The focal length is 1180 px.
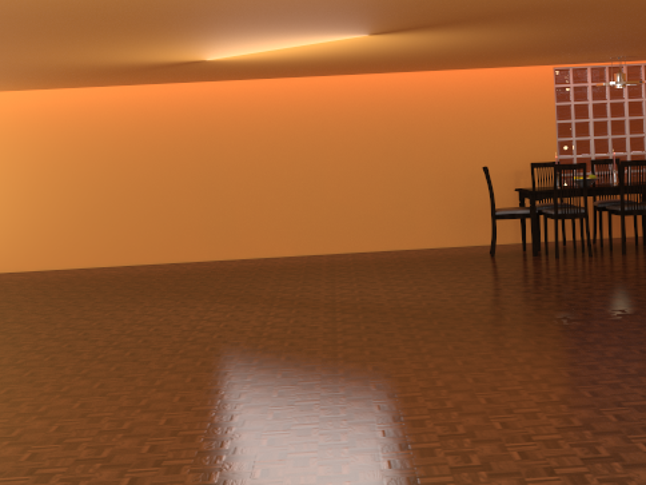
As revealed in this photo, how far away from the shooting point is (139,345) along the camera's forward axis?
6666 millimetres

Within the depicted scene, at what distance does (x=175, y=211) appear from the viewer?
11620 mm

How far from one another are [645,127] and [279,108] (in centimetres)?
362

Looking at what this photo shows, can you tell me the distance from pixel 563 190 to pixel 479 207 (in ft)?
5.62

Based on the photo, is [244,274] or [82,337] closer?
[82,337]

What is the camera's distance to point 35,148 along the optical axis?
11.6 meters

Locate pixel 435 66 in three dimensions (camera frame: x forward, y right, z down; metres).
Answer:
(10.41, 1.00, -1.56)

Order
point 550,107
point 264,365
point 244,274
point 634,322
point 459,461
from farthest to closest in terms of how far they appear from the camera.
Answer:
point 550,107 → point 244,274 → point 634,322 → point 264,365 → point 459,461

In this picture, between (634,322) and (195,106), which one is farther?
(195,106)

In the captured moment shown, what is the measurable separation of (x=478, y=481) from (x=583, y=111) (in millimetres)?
8448

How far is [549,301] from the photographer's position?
24.3 ft

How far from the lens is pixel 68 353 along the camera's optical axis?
21.5ft

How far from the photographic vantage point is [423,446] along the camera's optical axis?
13.3 ft

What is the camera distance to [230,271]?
34.4ft

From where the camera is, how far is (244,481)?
3.78 m

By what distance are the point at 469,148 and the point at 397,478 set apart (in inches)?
320

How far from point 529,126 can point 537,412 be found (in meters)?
7.41

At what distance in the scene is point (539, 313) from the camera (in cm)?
693

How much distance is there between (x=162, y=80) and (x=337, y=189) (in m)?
2.05

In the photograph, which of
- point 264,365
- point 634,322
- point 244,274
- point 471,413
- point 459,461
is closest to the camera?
point 459,461

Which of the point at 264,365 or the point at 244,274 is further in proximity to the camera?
the point at 244,274

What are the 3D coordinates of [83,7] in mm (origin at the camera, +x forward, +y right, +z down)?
(5314, -1064, -1047)

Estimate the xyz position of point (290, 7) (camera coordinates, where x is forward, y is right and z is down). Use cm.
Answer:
(564, -16, -112)
